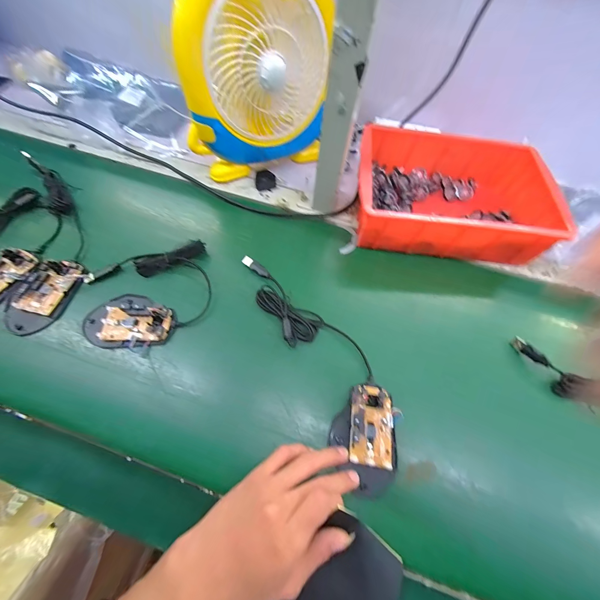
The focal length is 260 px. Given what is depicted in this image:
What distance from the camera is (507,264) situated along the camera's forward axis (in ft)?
1.154

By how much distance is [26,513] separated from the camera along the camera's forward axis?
59.1cm

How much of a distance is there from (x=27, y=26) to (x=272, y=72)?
0.852 m

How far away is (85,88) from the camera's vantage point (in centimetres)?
56.5

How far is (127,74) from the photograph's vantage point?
58.2 centimetres

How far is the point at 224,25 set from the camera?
12.69 inches

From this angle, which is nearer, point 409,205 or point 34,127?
point 409,205

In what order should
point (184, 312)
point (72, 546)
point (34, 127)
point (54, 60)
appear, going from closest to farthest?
1. point (184, 312)
2. point (72, 546)
3. point (34, 127)
4. point (54, 60)

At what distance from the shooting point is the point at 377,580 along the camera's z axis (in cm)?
23.7

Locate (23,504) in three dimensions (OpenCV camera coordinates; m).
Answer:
(-0.619, 0.457, 0.590)

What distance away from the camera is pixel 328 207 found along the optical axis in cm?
43.5

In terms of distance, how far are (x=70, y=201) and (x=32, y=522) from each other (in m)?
0.718

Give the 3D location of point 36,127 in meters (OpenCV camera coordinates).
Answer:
(-0.528, -0.346, 0.530)

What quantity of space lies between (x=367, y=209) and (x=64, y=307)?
42.3 centimetres

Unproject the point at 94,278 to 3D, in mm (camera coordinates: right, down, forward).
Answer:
(-286, -30, 367)

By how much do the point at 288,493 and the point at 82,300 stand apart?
0.350 meters

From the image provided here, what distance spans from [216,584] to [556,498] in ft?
1.144

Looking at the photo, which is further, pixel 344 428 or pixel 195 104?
pixel 195 104

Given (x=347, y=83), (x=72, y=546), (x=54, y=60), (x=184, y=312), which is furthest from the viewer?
(x=54, y=60)

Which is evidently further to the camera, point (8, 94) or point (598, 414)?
point (8, 94)

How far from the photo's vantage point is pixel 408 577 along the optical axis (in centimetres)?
24.2

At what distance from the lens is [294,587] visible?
0.207 m

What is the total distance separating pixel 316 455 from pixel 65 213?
512 millimetres
